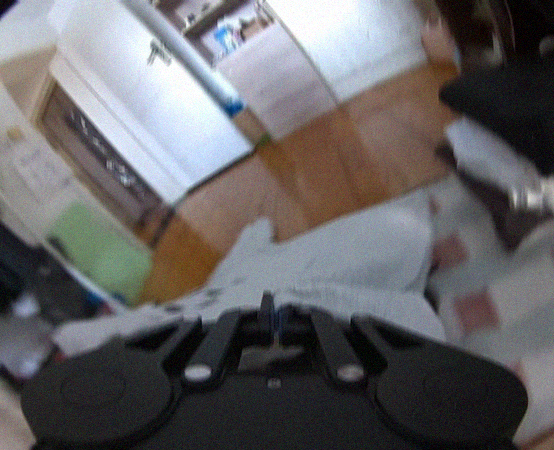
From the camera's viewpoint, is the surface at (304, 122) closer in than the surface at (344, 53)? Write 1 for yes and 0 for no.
0
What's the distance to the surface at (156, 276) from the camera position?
~1161 millimetres.
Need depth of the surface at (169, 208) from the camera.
~2019 millimetres.
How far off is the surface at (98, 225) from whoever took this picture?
~1126 millimetres.
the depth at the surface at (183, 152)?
~1679 millimetres.
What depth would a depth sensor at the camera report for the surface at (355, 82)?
~1171 millimetres.
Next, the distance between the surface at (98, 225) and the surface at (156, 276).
~429 millimetres.
